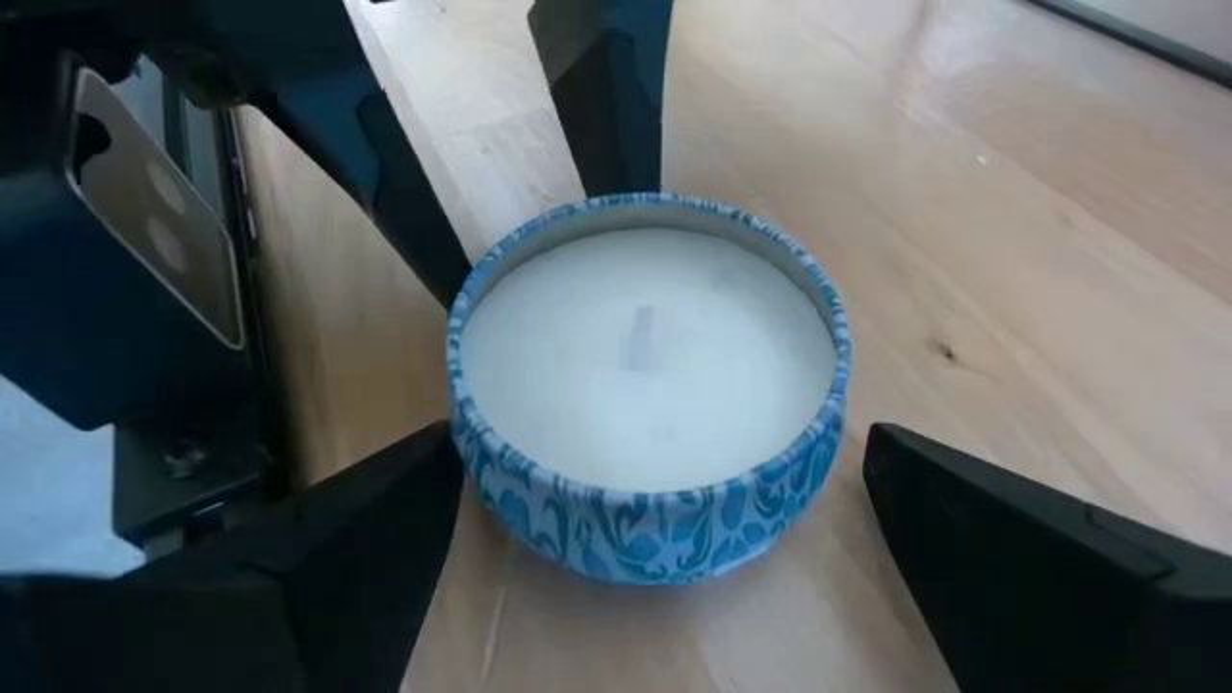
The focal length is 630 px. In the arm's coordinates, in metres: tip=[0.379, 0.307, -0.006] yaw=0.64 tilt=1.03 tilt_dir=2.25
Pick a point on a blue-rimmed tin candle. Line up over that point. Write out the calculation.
Blue-rimmed tin candle: pixel (647, 349)
Where the gripper would land: (674, 451)
Error right in the image ≈ -0.004 m
Error up in the image ≈ 0.005 m
Image right, in the arm's axes = (cos(yaw), sin(yaw)) = (cos(0.64), sin(0.64)) = (0.802, 0.597)
Image up, in the arm's axes = (-sin(yaw), cos(yaw)) = (-0.597, 0.802)
Move = error right * image right + error up * image up = -0.004 * (0.802, 0.597) + 0.005 * (-0.597, 0.802) = (-0.006, 0.002) m
New position = tip + move = (0.379, 0.307) + (-0.006, 0.002) = (0.373, 0.309) m
Length of the move = sqrt((-0.006)^2 + 0.002^2) = 0.006 m
Lined up to begin with (within 0.02 m)? 0.006 < 0.02, so yes
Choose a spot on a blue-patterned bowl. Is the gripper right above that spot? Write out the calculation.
Blue-patterned bowl: pixel (674, 538)
Where the gripper would land: (674, 451)
Error right in the image ≈ -0.002 m
Error up in the image ≈ -0.024 m
Image right, in the arm's axes = (cos(yaw), sin(yaw)) = (cos(0.64), sin(0.64)) = (0.802, 0.597)
Image up, in the arm's axes = (-sin(yaw), cos(yaw)) = (-0.597, 0.802)
Move = error right * image right + error up * image up = -0.002 * (0.802, 0.597) + (-0.024) * (-0.597, 0.802) = (0.013, -0.020) m
New position = tip + move = (0.379, 0.307) + (0.013, -0.020) = (0.392, 0.287) m
Length of the move = sqrt(0.013^2 + (-0.020)^2) = 0.024 m
Lined up (within 0.02 m)? 0.024 >= 0.02, so no
